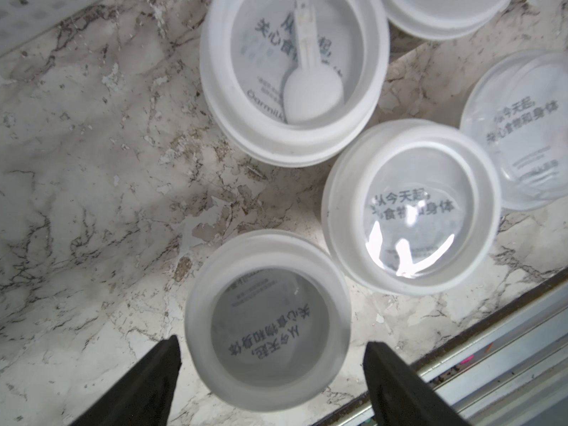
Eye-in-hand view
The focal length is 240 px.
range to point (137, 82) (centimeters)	14.5
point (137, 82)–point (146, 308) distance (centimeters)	13.9
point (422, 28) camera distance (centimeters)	9.8
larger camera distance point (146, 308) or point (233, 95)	point (146, 308)
